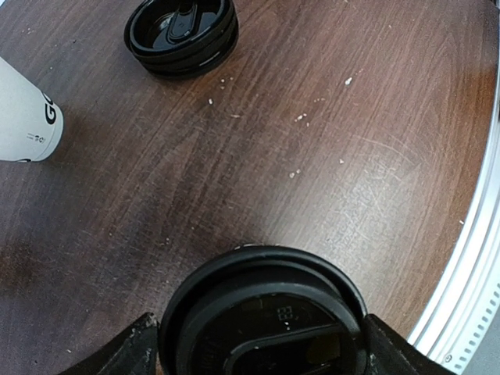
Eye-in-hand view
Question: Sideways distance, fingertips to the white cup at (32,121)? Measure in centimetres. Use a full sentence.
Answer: Measured left/right from the fingertips, the white cup at (32,121) sits 18.0 cm left.

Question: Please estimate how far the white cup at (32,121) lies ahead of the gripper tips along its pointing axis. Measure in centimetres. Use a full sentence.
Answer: The forward offset of the white cup at (32,121) from the gripper's fingertips along the gripper's axis is 9.6 cm.

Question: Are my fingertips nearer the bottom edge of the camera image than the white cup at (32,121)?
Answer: Yes.

